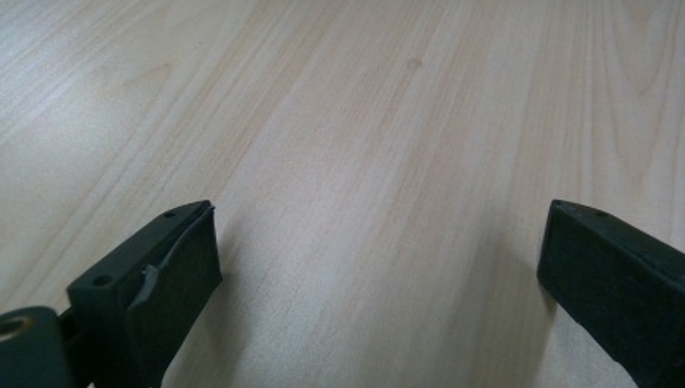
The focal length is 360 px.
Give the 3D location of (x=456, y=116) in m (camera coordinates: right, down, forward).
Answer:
(0.041, -0.028, 0.128)

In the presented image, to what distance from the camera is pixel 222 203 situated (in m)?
0.112

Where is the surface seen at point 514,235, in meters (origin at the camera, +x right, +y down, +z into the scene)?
(0.052, 0.012, 0.108)

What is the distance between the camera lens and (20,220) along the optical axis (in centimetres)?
11.0

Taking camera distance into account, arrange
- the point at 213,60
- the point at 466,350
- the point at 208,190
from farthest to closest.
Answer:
the point at 213,60 > the point at 208,190 > the point at 466,350

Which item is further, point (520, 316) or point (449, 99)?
point (449, 99)

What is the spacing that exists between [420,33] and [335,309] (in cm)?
11.4

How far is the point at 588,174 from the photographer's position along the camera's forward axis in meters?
0.117

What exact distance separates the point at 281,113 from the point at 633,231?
0.105 meters

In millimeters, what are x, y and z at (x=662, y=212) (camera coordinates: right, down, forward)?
(100, 6, 111)

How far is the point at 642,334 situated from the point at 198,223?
8.8cm

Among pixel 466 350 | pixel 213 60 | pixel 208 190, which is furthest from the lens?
pixel 213 60

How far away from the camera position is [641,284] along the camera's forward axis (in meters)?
0.063

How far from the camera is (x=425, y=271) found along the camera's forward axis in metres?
0.103

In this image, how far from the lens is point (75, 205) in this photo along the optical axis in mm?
112

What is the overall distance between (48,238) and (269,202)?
2.63 inches

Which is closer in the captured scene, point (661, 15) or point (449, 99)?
point (449, 99)

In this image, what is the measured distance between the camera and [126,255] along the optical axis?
63mm

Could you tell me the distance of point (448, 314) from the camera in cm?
9.7

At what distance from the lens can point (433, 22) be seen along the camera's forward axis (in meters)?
0.150

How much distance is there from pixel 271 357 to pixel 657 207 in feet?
0.412

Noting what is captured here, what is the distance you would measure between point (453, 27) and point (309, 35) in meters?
0.060
